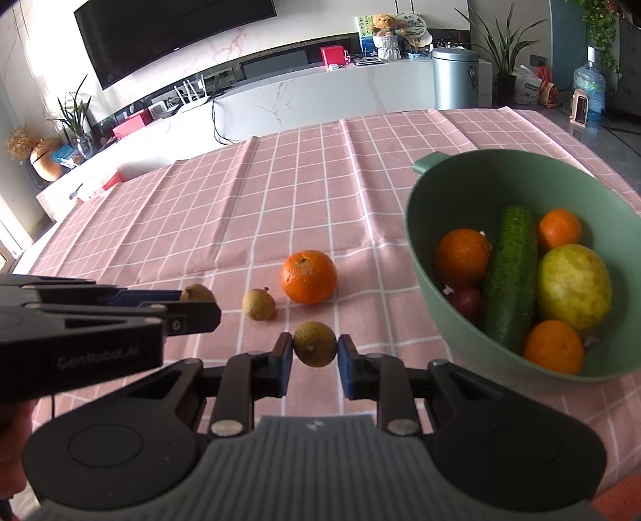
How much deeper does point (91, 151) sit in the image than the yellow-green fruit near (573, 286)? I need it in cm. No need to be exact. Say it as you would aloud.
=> One hundred forty-four centimetres.
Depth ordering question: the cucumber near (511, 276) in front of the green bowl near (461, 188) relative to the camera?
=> Yes.
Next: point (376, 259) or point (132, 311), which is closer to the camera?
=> Point (132, 311).
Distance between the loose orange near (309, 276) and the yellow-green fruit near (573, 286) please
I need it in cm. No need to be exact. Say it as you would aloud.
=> Eighteen centimetres.
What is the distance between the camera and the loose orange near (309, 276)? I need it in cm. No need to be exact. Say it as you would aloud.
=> Twenty-two centimetres.
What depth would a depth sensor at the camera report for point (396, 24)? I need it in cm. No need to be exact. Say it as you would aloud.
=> One hundred twenty-seven centimetres.
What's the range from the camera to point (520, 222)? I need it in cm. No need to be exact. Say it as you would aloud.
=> Nineteen centimetres.
